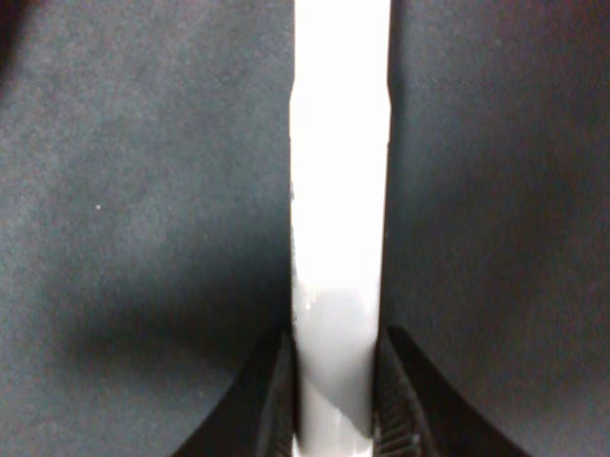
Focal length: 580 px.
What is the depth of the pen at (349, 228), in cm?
10.6
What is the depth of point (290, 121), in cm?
10.4
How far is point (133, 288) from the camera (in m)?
0.113
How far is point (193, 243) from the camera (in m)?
0.111
